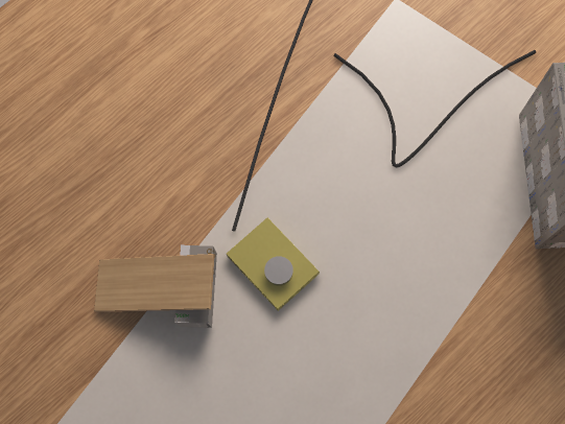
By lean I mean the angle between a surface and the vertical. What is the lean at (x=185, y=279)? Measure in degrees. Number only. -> 72
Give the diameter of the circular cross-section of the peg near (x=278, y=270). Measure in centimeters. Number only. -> 3
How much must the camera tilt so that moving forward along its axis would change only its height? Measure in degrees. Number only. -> 18
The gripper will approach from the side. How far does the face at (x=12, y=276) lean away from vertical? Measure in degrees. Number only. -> 90
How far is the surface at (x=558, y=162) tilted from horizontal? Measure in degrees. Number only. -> 90
